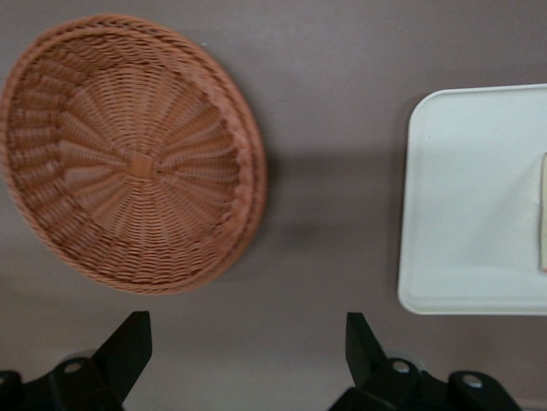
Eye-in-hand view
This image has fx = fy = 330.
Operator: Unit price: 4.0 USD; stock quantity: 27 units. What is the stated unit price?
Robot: 4.0 USD
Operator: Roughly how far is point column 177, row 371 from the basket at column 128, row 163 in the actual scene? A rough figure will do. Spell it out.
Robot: three hundred twenty-one millimetres
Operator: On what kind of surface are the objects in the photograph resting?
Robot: A plain grey surface
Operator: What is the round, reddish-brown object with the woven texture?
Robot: It is a wicker basket.
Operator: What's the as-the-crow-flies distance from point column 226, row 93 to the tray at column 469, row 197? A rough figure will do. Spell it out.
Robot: two hundred eighty-seven millimetres
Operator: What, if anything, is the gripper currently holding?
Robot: Nothing
